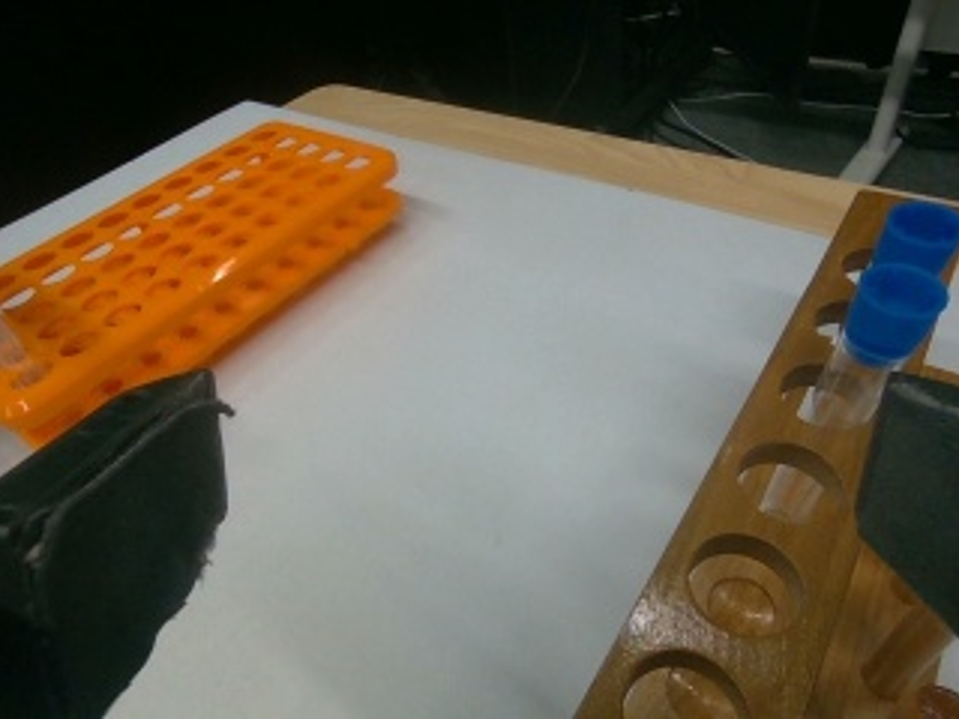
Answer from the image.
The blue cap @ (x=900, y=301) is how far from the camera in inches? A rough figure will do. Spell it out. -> five inches
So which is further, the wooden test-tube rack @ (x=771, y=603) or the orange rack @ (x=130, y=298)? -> the orange rack
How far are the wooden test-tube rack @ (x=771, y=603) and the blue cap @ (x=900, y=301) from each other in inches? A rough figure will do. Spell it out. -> four inches
